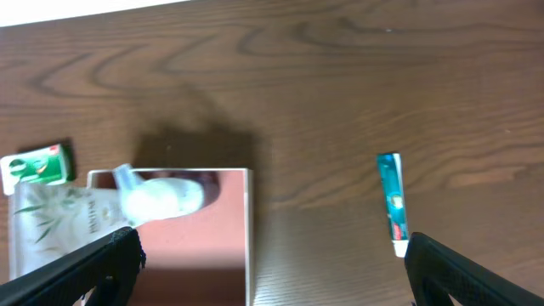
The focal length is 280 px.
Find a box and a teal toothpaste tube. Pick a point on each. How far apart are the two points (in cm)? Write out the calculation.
Box: at (197, 273), depth ≈ 40.2 cm
Teal toothpaste tube: at (389, 166), depth ≈ 40.3 cm
Gap in the image plane ≈ 32.2 cm
Depth gap = 40.3 - 40.2 = 0.1 cm
Straight-line distance = √(gap in the image plane² + depth gap²) = √(32.2² + 0.1²) = 32.2 cm
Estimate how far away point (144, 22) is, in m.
0.442
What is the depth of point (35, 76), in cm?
43.7
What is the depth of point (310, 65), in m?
0.431
